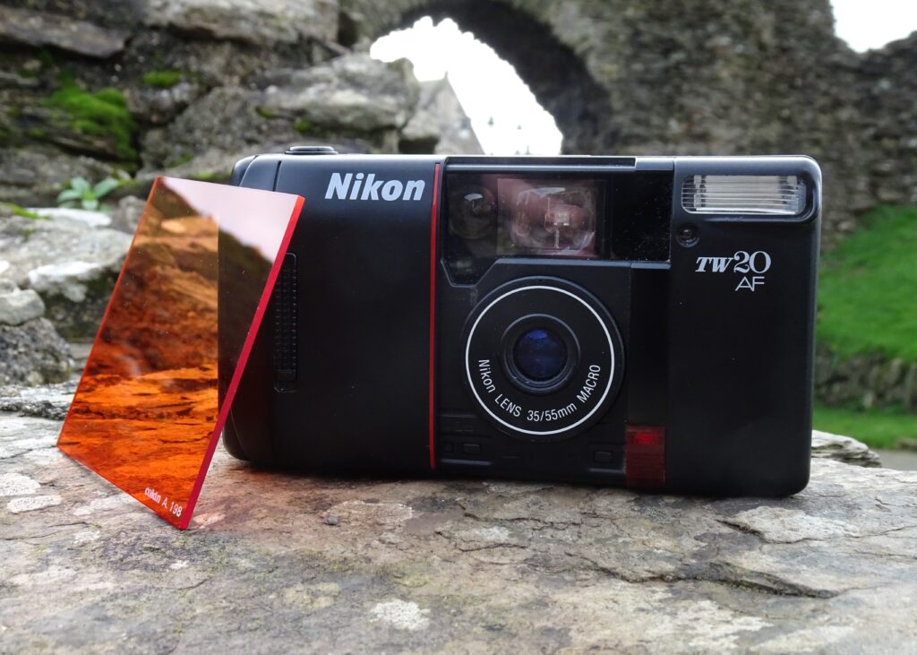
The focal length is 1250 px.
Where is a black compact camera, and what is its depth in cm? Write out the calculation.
Location: (540, 321)
Endpoints: (224, 312), (810, 321)
Apparent span = sqrt((810 - 224)^2 + (321 - 312)^2) = 586 px
Real span ≈ 12.5 cm
Depth = focal length * real span / apparent span = 1250 * 12.5 / 586 = 26.7 cm
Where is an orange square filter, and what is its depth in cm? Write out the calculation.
Location: (176, 340)
Endpoints: (124, 488), (231, 188)
Apparent span = sqrt((231 - 124)^2 + (488 - 188)^2) = 319 px
Real span ≈ 7.0 cm
Depth = focal length * real span / apparent span = 1250 * 7.0 / 319 = 27.4 cm
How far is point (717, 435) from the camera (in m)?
0.260
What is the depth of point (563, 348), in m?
0.267
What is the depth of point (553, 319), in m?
0.264
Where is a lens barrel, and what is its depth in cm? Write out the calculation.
Location: (543, 358)
Endpoints: (508, 283), (574, 434)
Apparent span = sqrt((574 - 508)^2 + (434 - 283)^2) = 165 px
Real span ≈ 3.5 cm
Depth = focal length * real span / apparent span = 1250 * 3.5 / 165 = 26.5 cm
